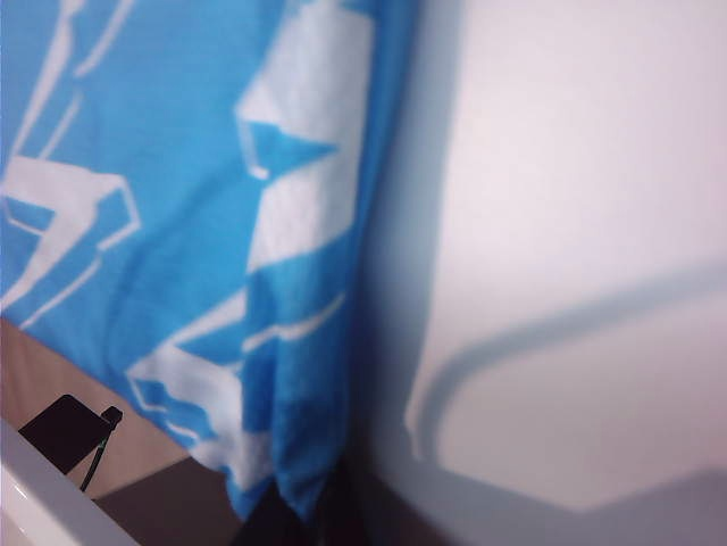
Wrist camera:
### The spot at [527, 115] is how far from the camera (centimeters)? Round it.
7

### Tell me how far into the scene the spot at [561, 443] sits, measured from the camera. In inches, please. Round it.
3

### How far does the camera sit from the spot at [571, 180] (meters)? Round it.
0.07

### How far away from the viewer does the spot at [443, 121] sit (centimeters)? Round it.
7

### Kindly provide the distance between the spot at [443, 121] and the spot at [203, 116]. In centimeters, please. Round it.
5

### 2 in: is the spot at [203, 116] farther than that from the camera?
Yes

